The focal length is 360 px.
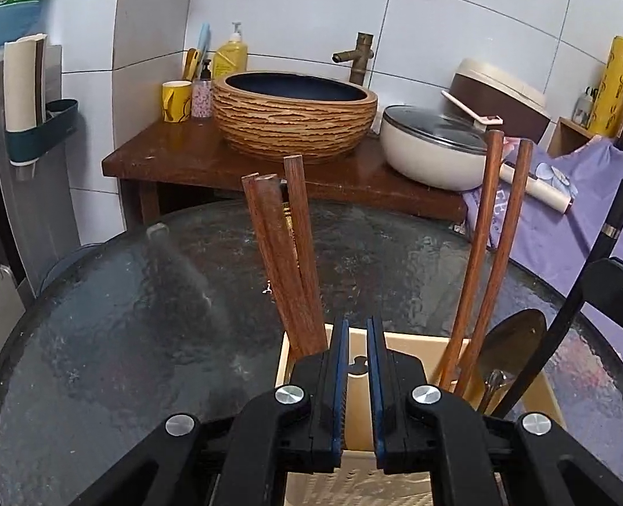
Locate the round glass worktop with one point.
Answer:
(127, 338)

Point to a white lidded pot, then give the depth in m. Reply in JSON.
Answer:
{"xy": [435, 146], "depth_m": 0.641}

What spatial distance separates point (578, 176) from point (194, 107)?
109.0cm

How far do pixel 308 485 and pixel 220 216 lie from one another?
1.461 feet

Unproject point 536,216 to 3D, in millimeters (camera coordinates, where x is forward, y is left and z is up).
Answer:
(649, -476, 75)

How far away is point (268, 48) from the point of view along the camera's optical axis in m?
0.931

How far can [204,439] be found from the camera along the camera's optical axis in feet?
0.236

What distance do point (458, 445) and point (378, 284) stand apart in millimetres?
405

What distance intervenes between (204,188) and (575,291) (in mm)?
760

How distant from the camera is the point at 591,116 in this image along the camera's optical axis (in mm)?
830

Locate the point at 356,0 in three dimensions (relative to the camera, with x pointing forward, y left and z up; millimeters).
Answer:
(834, -105, 726)

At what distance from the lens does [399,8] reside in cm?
83.8

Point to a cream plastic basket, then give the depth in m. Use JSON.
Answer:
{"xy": [353, 494], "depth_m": 0.170}

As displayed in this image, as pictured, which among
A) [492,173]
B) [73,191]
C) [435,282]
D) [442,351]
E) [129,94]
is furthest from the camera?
[73,191]

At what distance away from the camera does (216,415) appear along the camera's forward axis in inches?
11.26

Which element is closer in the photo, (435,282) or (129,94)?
(435,282)

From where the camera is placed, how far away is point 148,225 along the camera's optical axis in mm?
500

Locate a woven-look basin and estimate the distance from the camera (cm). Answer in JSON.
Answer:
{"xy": [295, 114], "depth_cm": 63.2}

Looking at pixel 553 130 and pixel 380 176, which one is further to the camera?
pixel 553 130

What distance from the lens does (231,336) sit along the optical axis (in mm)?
363

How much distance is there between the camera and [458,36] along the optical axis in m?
0.866

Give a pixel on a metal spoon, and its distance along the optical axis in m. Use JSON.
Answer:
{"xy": [511, 340], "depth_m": 0.164}
